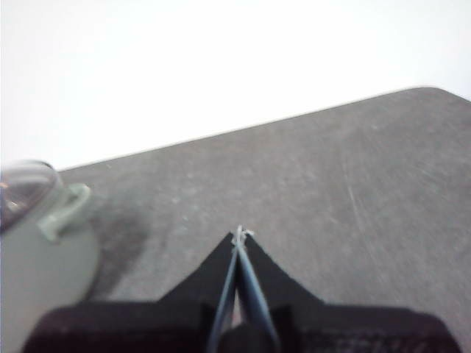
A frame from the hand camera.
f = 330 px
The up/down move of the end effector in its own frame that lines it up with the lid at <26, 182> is 89 mm down.
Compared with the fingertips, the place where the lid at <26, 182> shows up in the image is higher.
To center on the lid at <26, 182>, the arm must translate left.
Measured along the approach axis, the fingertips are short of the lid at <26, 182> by 277 mm.
